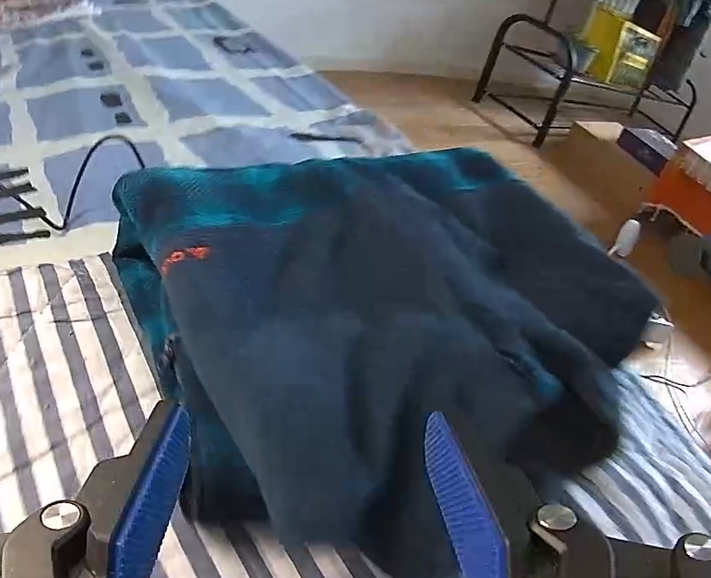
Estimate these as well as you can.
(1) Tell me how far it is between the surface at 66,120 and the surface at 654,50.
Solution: 91.7 inches
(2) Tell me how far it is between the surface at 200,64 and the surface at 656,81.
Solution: 88.9 inches
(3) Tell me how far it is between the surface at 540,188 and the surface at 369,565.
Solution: 54.2 inches
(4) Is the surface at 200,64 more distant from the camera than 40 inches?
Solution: no
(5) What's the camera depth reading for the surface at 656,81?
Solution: 79.6 inches
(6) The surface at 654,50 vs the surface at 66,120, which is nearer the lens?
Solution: the surface at 66,120
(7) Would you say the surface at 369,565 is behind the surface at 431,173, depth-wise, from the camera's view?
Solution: no
